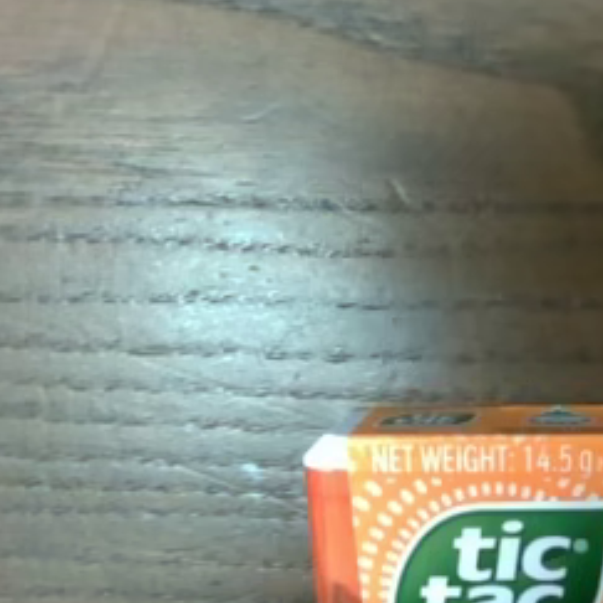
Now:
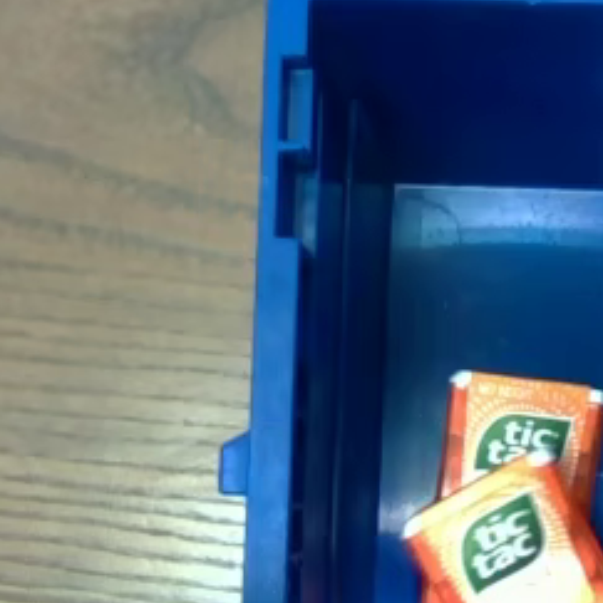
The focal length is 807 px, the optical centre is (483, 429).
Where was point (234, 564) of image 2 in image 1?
out of view
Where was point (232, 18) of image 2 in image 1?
out of view
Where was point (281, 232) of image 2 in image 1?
out of view
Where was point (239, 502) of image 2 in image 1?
out of view
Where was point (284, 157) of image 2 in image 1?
out of view
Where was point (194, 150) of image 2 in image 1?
out of view
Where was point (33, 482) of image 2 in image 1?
out of view
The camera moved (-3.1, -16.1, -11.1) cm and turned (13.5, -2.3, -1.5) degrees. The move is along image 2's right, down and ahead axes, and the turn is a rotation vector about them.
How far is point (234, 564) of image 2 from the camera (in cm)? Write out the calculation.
Match in image 1: out of view, so can't triangulate
Depth ≈ 20.9 cm
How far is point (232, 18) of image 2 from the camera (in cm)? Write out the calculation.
Match in image 1: out of view, so can't triangulate
Depth ≈ 21.7 cm
